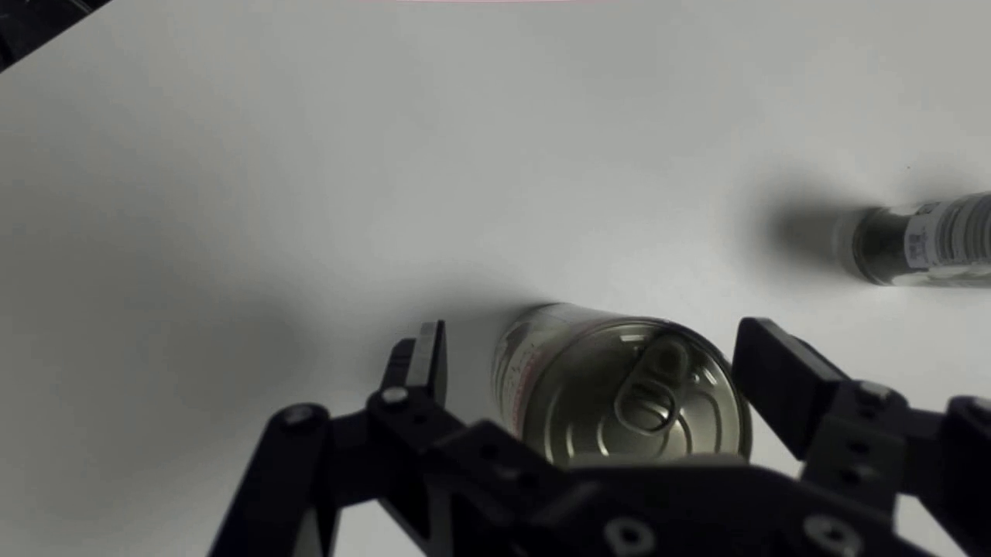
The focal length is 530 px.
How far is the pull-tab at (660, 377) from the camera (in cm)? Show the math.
Actual span ≈ 3.2 cm
Opposite edges: (634, 430), (680, 338)
Span in pixels = √((680 − 634)² + (430 − 338)²) = 103 px
Depth = focal length × actual span / span in pixels = 530 × 3.2 / 103 = 16.5 cm
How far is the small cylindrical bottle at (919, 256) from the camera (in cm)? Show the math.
Actual span ≈ 3.8 cm
Opposite edges: (919, 204), (919, 285)
Span in pixels = 285 − 204 = 81 px
Depth = focal length × actual span / span in pixels = 530 × 3.8 / 81 = 24.9 cm
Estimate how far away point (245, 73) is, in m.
0.258
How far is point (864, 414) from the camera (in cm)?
10.8
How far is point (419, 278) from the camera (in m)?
0.265
